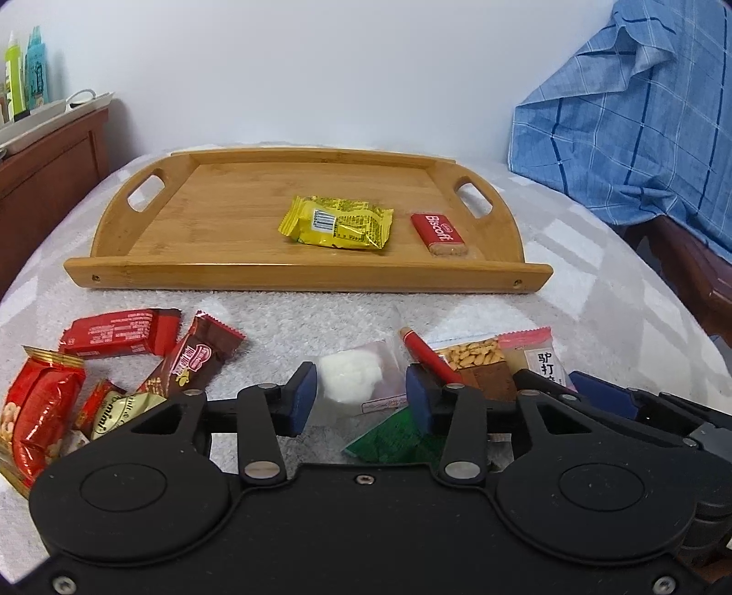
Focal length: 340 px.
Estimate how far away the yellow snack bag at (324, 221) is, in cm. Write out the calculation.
Real span ≈ 8.4 cm
Edge pixels: (284, 216), (389, 229)
Span in the image = √((389 − 284)² + (229 − 216)²) = 106 px
Depth = focal length × real span ÷ span in the image = 340 × 8.4 ÷ 106 = 26.9 cm
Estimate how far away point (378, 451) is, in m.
0.139
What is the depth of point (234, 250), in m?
0.249
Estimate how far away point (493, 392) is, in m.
0.171
